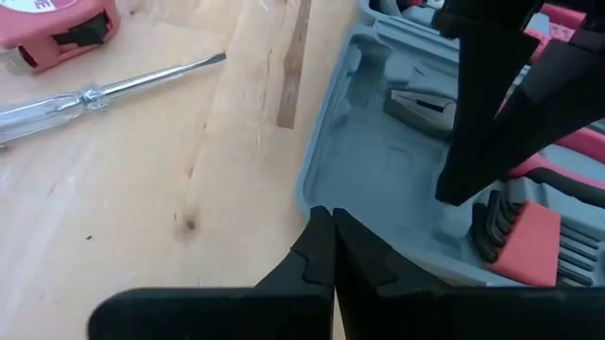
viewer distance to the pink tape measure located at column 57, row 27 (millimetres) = 138
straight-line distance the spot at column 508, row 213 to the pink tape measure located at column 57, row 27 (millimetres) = 224
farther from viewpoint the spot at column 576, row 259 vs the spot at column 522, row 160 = spot at column 576, row 259
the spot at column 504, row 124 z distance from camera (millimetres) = 112
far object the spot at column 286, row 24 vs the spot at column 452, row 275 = spot at column 286, row 24
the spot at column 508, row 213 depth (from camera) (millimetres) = 141
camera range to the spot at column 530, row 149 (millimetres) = 111
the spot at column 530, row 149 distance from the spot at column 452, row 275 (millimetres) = 56
